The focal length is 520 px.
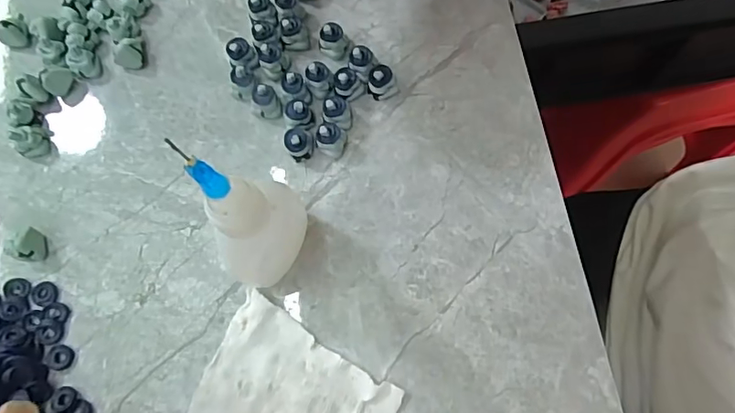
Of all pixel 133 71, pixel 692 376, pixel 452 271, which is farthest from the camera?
pixel 692 376

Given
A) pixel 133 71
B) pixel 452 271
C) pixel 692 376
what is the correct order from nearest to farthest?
pixel 452 271 < pixel 133 71 < pixel 692 376

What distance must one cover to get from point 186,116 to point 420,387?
143mm

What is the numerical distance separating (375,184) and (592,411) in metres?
0.11

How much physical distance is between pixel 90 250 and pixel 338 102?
0.370 ft

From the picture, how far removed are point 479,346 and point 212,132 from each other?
135 mm

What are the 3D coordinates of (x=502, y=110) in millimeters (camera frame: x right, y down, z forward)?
(55, -40, 211)

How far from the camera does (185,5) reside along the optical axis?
0.23 metres

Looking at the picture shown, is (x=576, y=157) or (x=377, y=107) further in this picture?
(x=576, y=157)

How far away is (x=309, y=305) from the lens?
19.2 centimetres

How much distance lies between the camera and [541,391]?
0.18 metres

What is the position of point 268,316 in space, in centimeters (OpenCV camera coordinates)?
(-3.6, 4.0, 18.9)

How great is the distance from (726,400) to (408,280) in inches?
8.55

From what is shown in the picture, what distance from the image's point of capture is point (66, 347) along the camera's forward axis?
0.624 feet

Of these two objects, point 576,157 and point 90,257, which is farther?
point 576,157

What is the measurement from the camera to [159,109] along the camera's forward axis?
217 millimetres

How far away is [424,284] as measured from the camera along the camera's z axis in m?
0.19

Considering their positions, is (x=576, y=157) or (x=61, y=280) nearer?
(x=61, y=280)

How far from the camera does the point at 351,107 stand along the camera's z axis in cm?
21.4

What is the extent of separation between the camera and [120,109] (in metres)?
0.22

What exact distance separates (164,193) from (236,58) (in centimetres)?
6.2

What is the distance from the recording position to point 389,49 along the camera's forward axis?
0.22m

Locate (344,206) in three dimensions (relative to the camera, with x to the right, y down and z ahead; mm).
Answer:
(-9, 0, 202)
